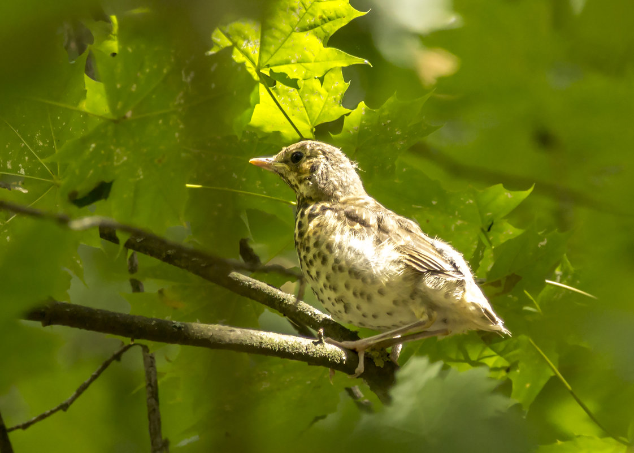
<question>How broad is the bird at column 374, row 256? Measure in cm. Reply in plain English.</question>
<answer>The bird at column 374, row 256 measures 7.6 cm across.</answer>
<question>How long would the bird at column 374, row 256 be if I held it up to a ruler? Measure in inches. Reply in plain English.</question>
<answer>The estimated length of the bird at column 374, row 256 is 6.3 in.</answer>
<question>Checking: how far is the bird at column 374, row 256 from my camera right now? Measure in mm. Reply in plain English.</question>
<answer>From the lens, the bird at column 374, row 256 is about 464 mm away.</answer>
